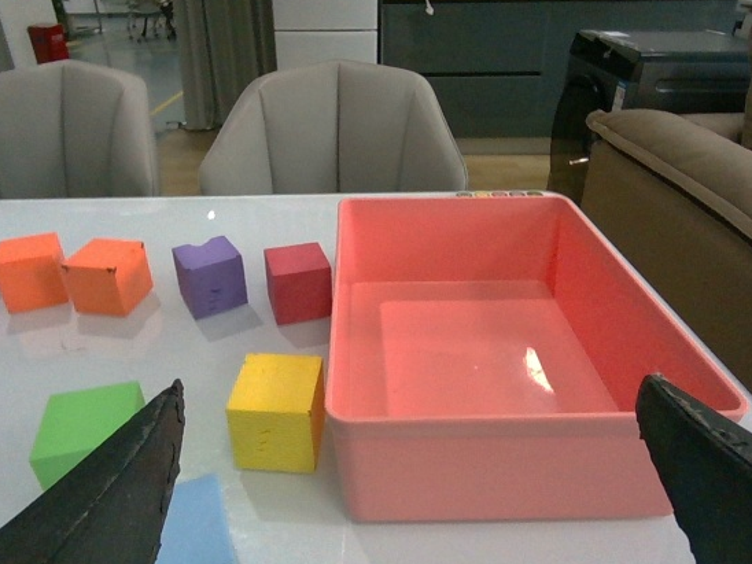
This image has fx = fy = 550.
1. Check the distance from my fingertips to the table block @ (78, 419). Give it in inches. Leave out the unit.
13.2
